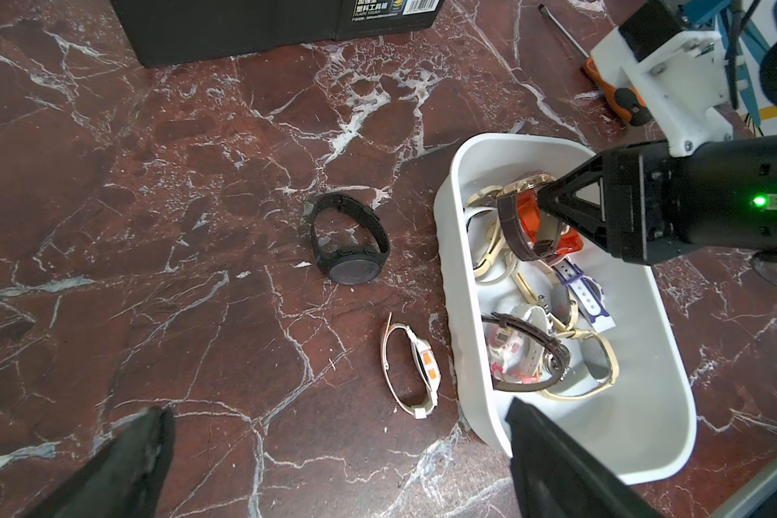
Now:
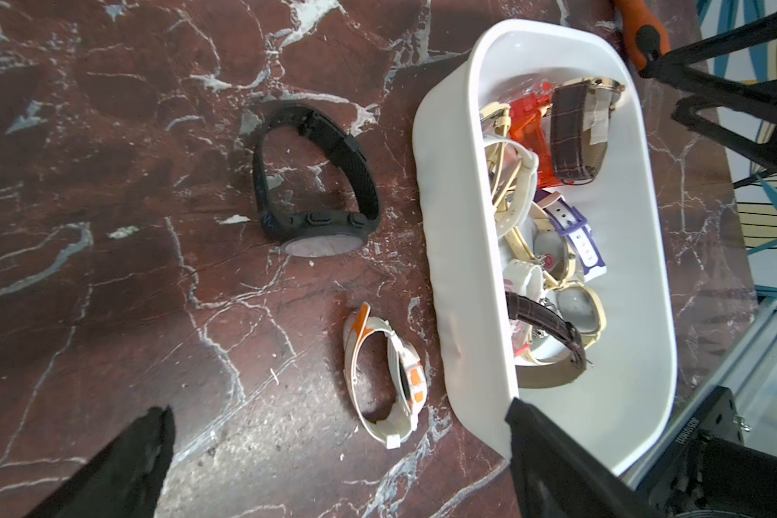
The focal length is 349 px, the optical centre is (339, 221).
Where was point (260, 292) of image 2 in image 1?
[319, 308]
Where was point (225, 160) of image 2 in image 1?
[295, 231]
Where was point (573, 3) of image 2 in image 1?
[547, 88]
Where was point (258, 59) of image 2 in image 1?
[311, 173]
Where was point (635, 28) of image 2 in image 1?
[612, 92]
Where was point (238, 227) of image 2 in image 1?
[304, 268]
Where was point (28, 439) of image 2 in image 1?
[198, 387]
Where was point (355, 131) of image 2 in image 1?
[375, 205]
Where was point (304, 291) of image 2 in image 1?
[349, 308]
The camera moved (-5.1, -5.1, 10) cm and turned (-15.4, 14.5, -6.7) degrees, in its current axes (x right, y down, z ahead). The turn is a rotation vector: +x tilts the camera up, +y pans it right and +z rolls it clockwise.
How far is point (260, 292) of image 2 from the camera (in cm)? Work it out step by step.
Match in image 1: (319, 308)
Lens distortion: small
With the camera's turn undone = (319, 308) rotated by (15.4, -14.5, 6.7) degrees = (224, 206)
Parallax in y = 206 - 292 = -86 px
Pixels from centre = 206 - 221 = -15 px
Depth = (focal length * move down - pixels from centre * move ahead) / parallax = (349 * (-5.1) - (-15) * 10) / (-86) = (-1779.9 - (-150)) / (-86) = -1629.9 / (-86) = 19.0 cm
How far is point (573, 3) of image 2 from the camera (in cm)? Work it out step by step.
Match in image 1: (547, 88)
Lens distortion: small, but non-square pixels can throw off triangulation
Depth by eye: about 33.0 cm
